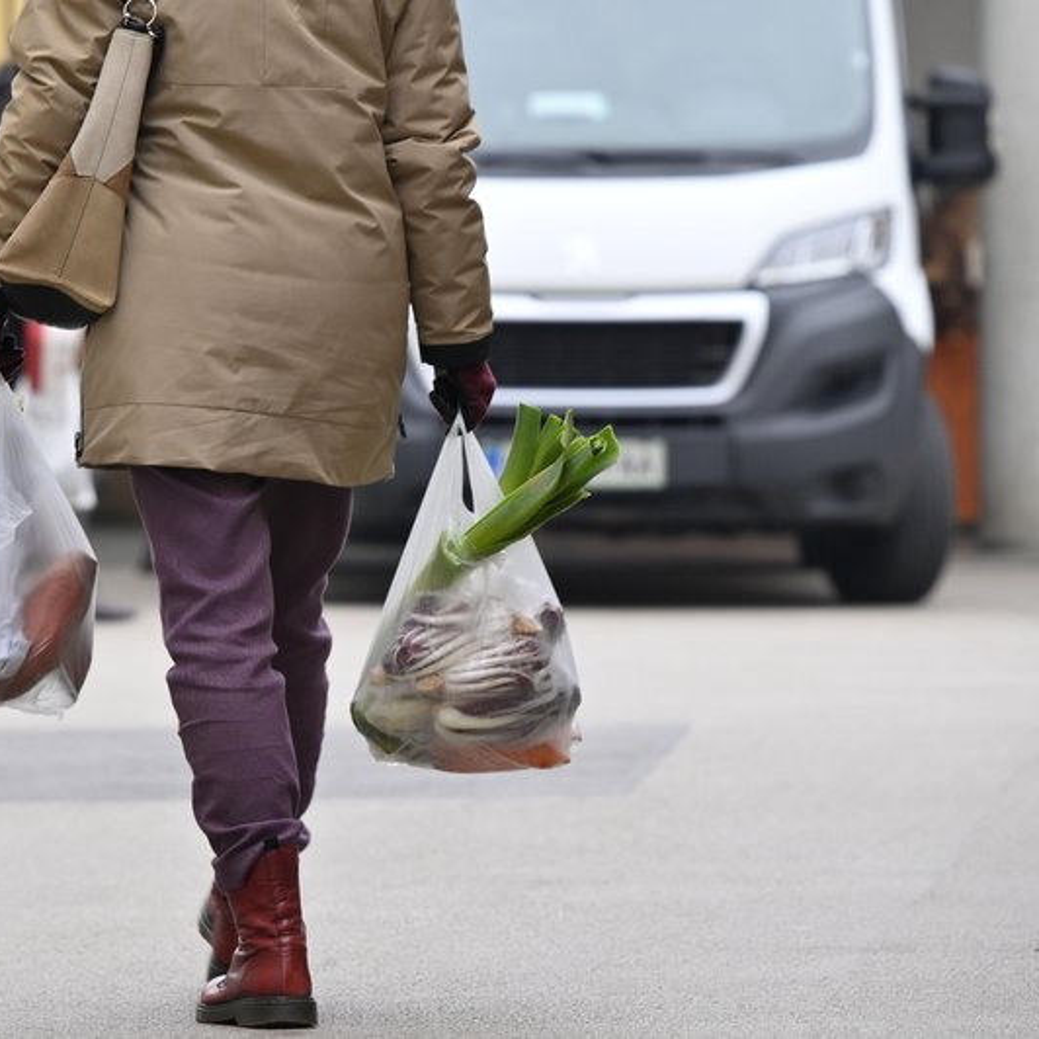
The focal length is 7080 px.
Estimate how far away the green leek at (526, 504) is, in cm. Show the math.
Edges: (534, 406), (423, 590)
Real size ≈ 28.2 cm
Size in the image = √((534 − 423)² + (590 − 406)²) = 215 px
Depth = focal length × real size / size in the image = 7080 × 28.2 / 215 = 928.6 cm
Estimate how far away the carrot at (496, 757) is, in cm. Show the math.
Edges: (439, 761), (570, 753)
Real size ≈ 17.0 cm
Size in the image = √((570 − 439)² + (761 − 753)²) = 131 px
Depth = focal length × real size / size in the image = 7080 × 17.0 / 131 = 918.8 cm
